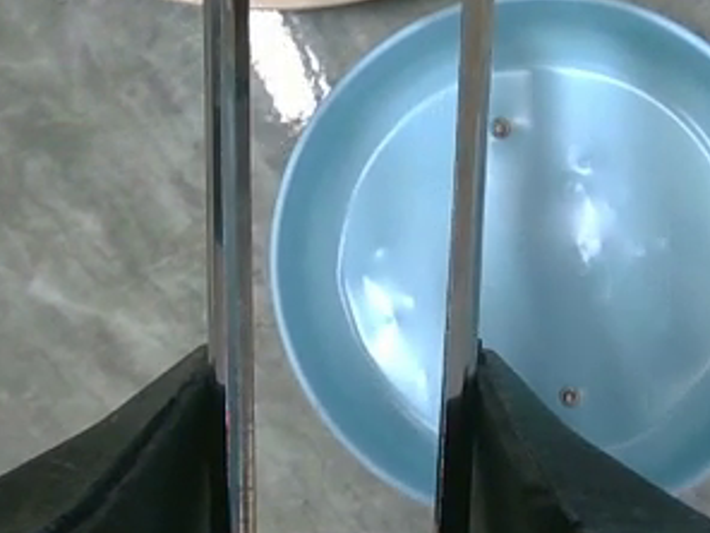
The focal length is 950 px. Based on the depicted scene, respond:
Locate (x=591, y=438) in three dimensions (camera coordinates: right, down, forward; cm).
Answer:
(5.3, 3.8, 21.1)

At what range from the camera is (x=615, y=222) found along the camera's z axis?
213mm

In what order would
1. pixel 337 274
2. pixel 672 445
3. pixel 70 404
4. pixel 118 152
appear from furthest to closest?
pixel 70 404
pixel 118 152
pixel 337 274
pixel 672 445

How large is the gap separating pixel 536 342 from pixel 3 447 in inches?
6.31

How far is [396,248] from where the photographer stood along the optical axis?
0.225 m

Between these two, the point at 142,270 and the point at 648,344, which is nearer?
the point at 648,344

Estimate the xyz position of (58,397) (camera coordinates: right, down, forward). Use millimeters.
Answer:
(-84, 37, 269)

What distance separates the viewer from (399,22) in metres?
0.223

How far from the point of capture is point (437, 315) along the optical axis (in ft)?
0.735

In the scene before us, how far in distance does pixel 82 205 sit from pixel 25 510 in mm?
178

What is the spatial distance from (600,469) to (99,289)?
18.9 cm

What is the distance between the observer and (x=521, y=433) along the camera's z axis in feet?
0.346

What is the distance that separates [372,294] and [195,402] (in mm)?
106

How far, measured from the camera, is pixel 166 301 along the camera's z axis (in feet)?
0.836

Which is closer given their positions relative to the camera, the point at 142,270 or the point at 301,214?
the point at 301,214

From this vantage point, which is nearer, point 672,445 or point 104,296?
point 672,445

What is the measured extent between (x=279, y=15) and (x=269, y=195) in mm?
45

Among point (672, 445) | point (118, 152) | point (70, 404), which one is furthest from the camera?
point (70, 404)

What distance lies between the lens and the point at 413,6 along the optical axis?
0.221 metres

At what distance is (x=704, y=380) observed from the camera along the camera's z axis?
0.669 ft

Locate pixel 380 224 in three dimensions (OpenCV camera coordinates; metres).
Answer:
(0.006, -0.010, 0.225)

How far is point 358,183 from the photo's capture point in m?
0.224
